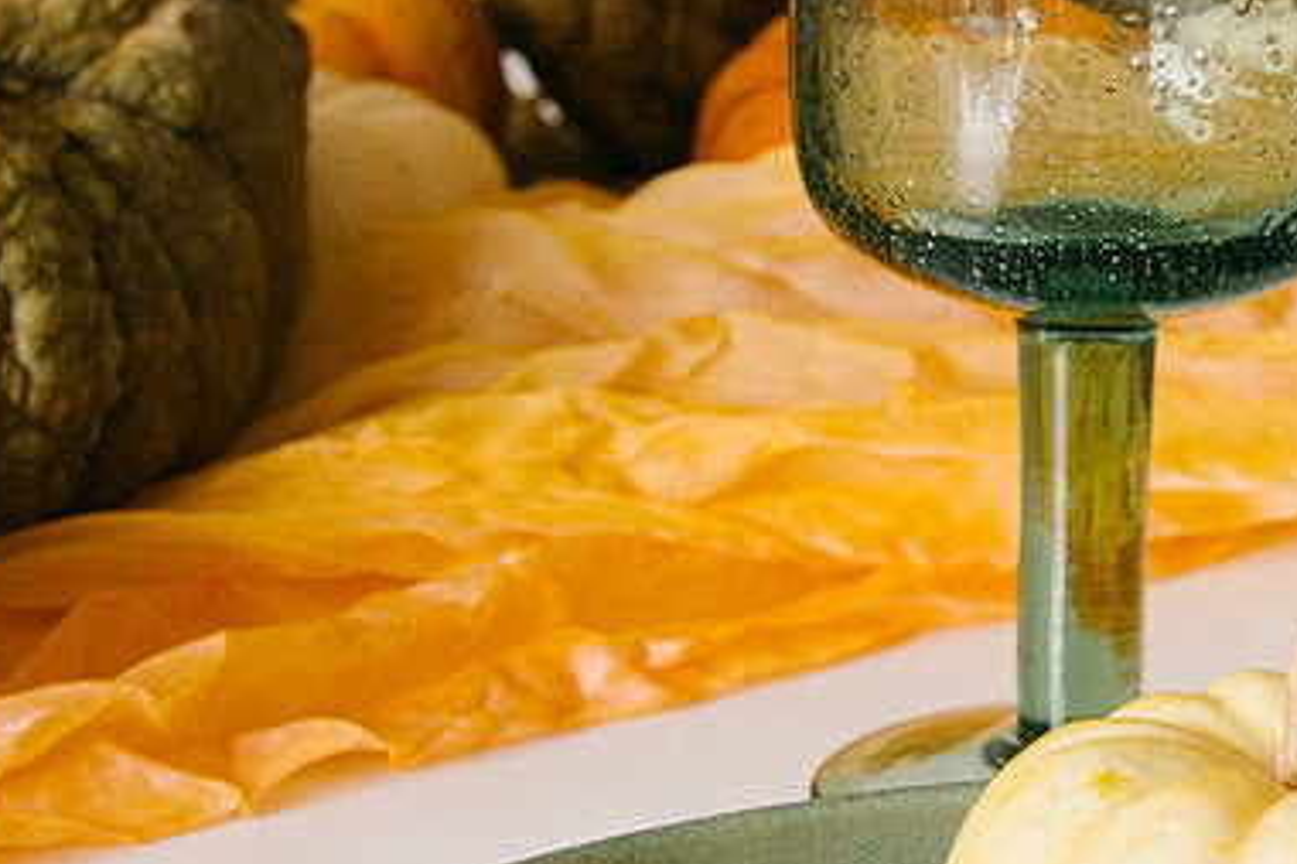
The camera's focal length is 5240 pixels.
the glass stem @ column 1083, row 517 camera depth (centimetres):
72.0
the glass stem @ column 1083, row 517 width across (centimetres):
1.6
the glass stem @ column 1083, row 517 maximum length (centimetres):
5.4
the green stemmed wine glass vs the pale yellow mini pumpkin @ column 1281, row 828 closest:
pale yellow mini pumpkin
